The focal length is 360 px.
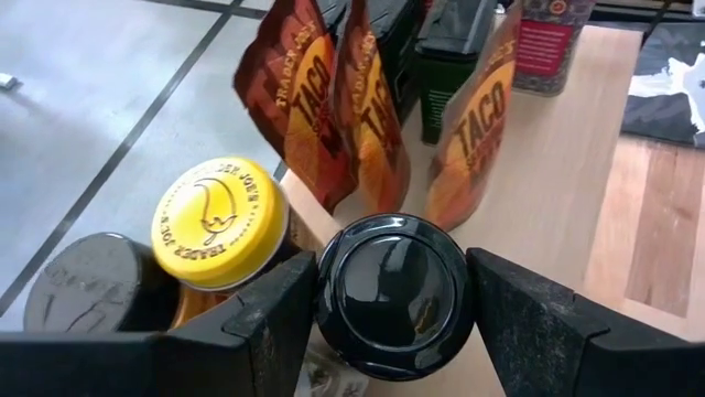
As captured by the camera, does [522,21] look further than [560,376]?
Yes

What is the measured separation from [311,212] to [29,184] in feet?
6.853

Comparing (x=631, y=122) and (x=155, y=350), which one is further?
(x=631, y=122)

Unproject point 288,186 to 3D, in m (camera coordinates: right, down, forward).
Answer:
(-0.047, -0.010, 0.254)

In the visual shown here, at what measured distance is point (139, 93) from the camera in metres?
1.818

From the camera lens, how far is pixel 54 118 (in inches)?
73.23

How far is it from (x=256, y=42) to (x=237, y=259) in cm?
8.5

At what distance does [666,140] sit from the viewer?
14.22 inches

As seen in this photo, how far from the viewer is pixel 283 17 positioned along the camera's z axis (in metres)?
0.155

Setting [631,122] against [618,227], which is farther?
[631,122]

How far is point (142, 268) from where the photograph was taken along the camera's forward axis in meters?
0.121

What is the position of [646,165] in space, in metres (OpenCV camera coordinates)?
(0.294, -0.036, 0.356)

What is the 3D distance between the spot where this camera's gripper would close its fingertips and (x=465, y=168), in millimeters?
75

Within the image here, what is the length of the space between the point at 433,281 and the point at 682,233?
36.1 cm

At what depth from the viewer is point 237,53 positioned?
1.807 meters

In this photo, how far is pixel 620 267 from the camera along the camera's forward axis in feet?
1.051

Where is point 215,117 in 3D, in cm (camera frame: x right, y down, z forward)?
(-63.9, -38.5, 163.1)

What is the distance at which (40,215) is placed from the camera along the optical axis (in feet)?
5.151

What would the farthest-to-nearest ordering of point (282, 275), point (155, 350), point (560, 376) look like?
point (282, 275)
point (560, 376)
point (155, 350)

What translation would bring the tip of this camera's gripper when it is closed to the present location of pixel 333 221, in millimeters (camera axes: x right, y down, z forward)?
(-24, -6, 125)

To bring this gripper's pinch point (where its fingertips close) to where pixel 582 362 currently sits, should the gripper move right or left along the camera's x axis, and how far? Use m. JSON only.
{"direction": "right", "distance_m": 0.027}

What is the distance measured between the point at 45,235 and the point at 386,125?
1.904 metres

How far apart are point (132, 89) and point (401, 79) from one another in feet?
6.770

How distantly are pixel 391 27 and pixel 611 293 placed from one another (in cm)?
29.9

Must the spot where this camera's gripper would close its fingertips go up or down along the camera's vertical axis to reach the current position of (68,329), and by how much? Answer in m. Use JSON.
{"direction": "down", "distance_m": 0.022}

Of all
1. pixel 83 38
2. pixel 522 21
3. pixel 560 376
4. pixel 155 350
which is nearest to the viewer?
pixel 155 350

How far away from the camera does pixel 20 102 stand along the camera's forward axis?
1979 millimetres
